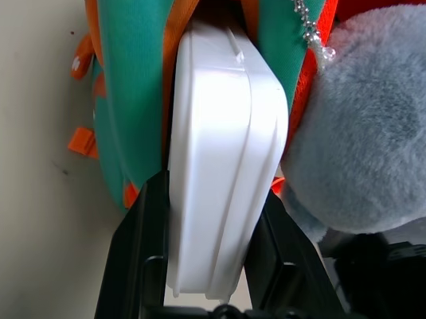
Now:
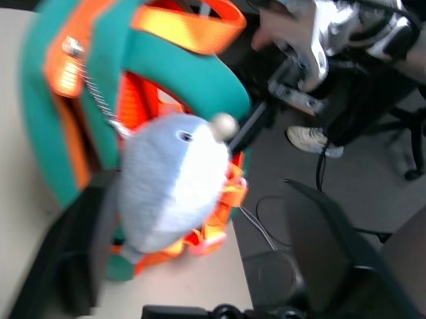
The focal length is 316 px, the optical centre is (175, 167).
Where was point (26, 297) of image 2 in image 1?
on the gripper
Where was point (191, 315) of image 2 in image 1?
on the gripper
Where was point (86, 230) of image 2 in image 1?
on the gripper
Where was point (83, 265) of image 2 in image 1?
on the gripper
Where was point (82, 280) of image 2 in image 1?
on the gripper
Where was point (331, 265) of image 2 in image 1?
on the gripper
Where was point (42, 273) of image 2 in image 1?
on the gripper
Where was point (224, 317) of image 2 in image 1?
on the gripper
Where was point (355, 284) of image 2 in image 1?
on the gripper
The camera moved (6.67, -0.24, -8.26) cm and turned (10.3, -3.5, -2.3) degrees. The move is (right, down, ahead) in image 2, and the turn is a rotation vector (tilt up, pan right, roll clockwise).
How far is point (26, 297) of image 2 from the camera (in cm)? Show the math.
Match in image 1: it moves with the camera, so can't triangulate
Depth by eye ≈ 6.8 cm
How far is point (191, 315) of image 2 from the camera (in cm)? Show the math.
Match in image 1: it moves with the camera, so can't triangulate
Depth by eye ≈ 6.3 cm
